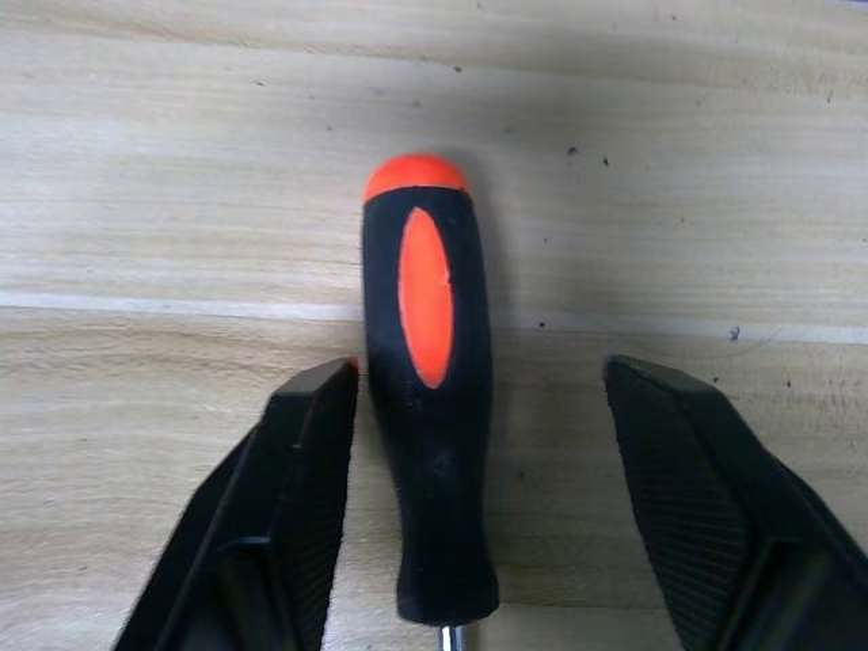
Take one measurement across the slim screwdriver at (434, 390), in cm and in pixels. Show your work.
Actual size ~ 2.3 cm
Edges: (371, 394), (492, 387)
Apparent size = sqrt((492 - 371)**2 + (394 - 387)**2) = 121 px
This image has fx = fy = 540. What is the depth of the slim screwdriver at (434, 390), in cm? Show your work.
Distance from the camera = focal length * actual size / apparent size = 540 * 2.3 / 121 = 10.3 cm
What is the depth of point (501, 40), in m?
0.146
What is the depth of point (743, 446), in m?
0.069
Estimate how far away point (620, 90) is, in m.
0.145
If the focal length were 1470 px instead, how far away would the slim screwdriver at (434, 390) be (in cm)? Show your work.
Distance from the camera = focal length * actual size / apparent size = 1470 * 2.3 / 121 = 27.9 cm
